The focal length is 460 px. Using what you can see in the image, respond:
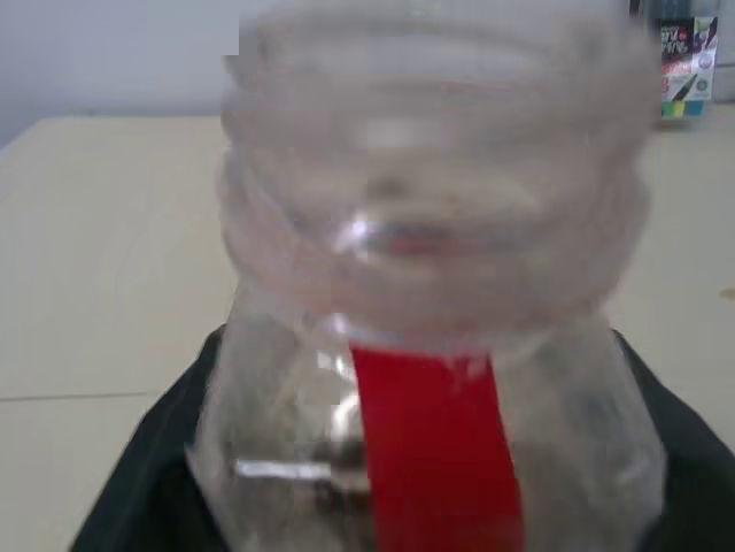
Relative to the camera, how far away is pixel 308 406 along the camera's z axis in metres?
0.090

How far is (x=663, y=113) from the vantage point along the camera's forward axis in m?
0.426

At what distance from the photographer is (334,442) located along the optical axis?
8.0 cm

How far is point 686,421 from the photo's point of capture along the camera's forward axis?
68 mm

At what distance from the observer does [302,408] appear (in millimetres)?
90

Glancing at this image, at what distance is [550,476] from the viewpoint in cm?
7.6
